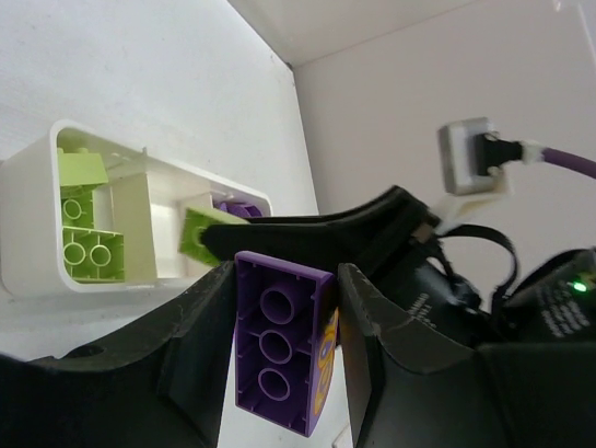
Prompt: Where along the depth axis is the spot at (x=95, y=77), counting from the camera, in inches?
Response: 14.1 inches or so.

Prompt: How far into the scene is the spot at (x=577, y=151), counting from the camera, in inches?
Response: 28.5 inches from the camera.

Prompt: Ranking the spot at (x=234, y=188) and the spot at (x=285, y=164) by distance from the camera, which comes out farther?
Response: The spot at (x=285, y=164) is further.

